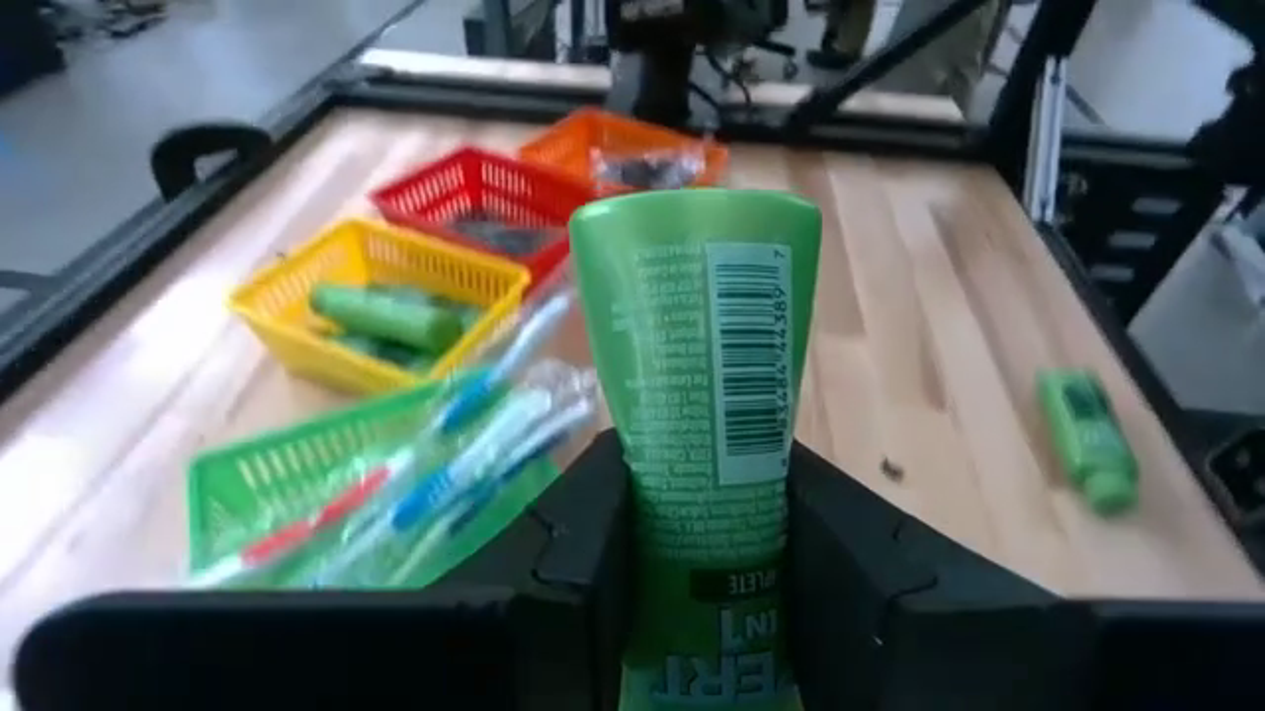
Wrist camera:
[request] Which way across the photo must the green mini bottle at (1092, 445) be dragged so that it reaches the bright green tube? Answer right or left.
[reply] left
[request] Is the green mini bottle down or up from the bright green tube, going by the image?
[reply] down
[request] Does sliding the bright green tube across to the green mini bottle bring it closer to the camera or take it farther from the camera?
[reply] farther
